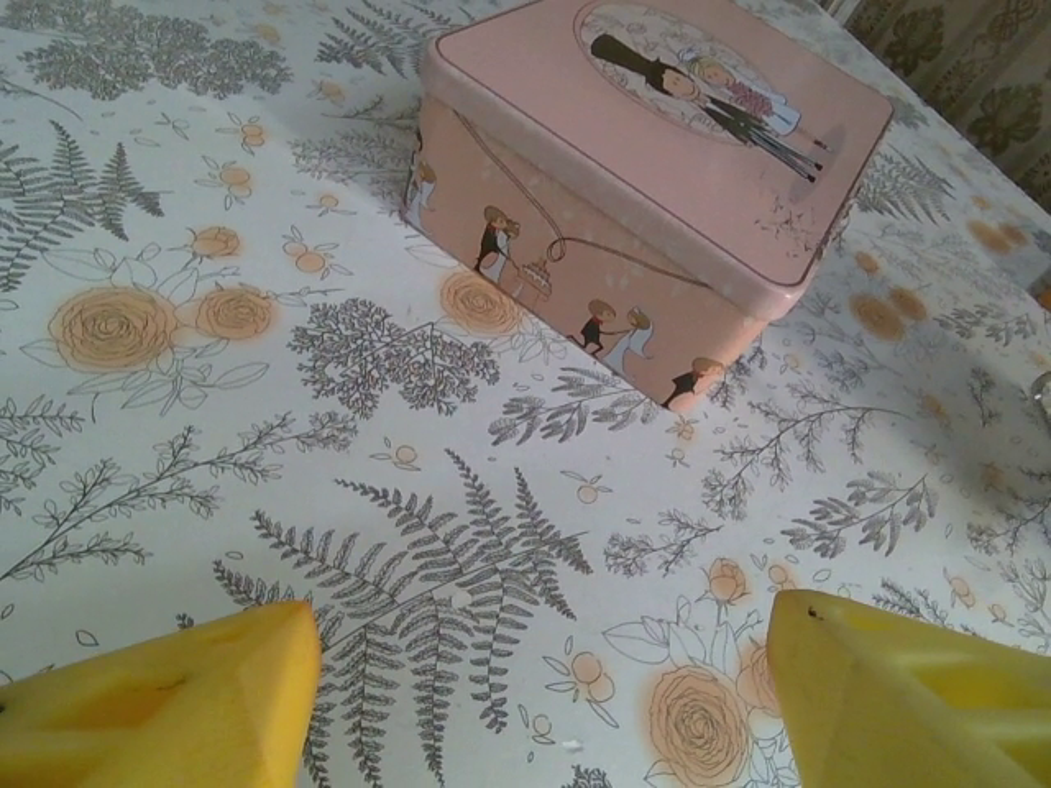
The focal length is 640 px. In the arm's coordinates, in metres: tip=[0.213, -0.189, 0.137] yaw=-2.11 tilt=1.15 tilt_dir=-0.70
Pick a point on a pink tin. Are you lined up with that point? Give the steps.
Pink tin: at (644, 168)
Where the gripper would land if lowered vertically: (406, 762)
Offset right in the picture ≈ 0.055 m
Offset up in the picture ≈ 0.192 m
Picture right, in the arm's axes = (cos(yaw), sin(yaw)) = (cos(-2.11), sin(-2.11)) = (-0.513, -0.858)
Picture up, in the arm's axes = (-sin(yaw), cos(yaw)) = (0.858, -0.513)
Move = offset right × picture right + offset up × picture up = 0.055 × (-0.513, -0.858) + 0.192 × (0.858, -0.513) = (0.137, -0.146) m
Goal = tip + move = (0.213, -0.189) + (0.137, -0.146) = (0.350, -0.335) m
Distance to move = √(0.137² + (-0.146)²) = 0.200 m
Lined up (within 0.02 m)? 0.200 ≥ 0.02, so no
